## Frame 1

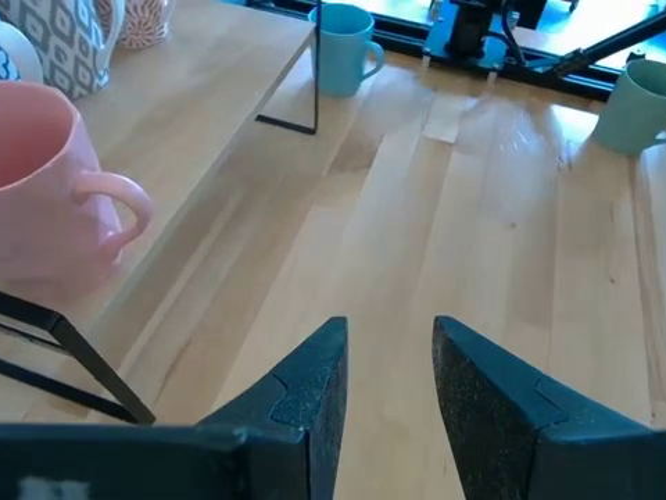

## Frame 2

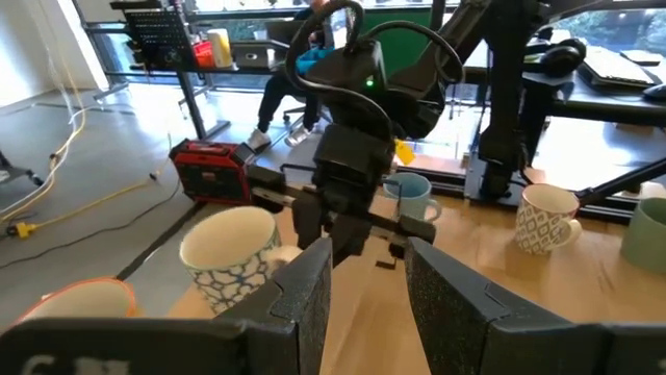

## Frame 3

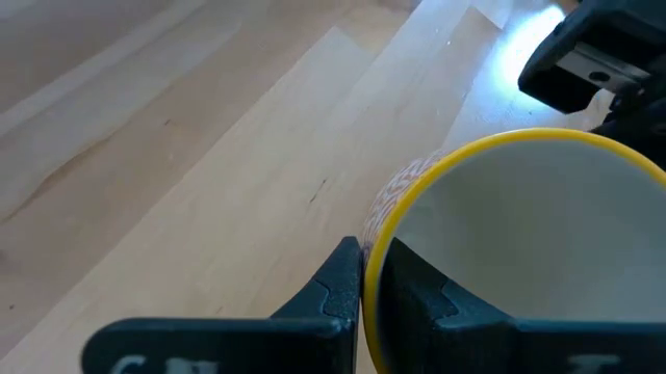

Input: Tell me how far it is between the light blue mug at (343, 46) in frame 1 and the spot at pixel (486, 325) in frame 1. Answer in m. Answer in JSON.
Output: {"result_m": 0.396}
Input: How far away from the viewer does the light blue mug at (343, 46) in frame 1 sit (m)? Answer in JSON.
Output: {"result_m": 0.589}
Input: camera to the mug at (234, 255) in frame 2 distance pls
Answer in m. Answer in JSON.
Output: {"result_m": 0.320}
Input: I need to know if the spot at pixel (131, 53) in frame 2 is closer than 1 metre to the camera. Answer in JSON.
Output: {"result": false}
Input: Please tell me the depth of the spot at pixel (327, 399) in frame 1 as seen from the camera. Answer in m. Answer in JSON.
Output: {"result_m": 0.070}
